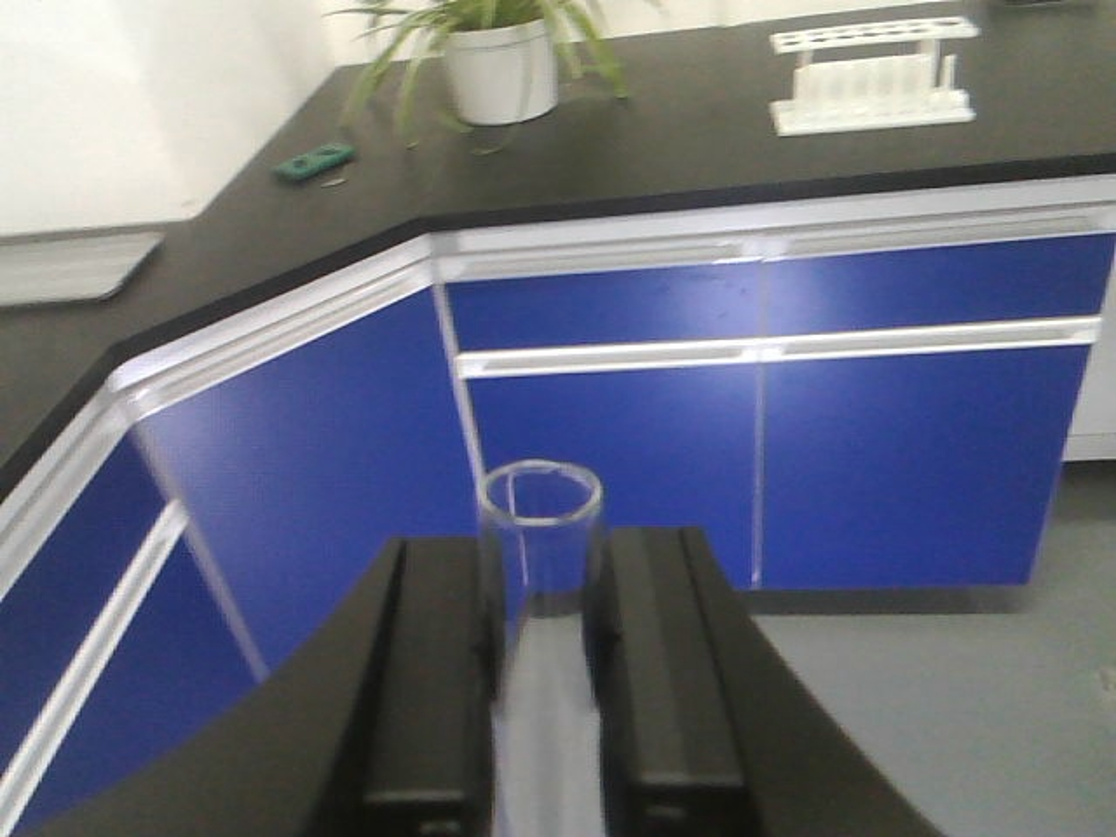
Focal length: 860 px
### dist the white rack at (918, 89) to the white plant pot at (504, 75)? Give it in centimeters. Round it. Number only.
51

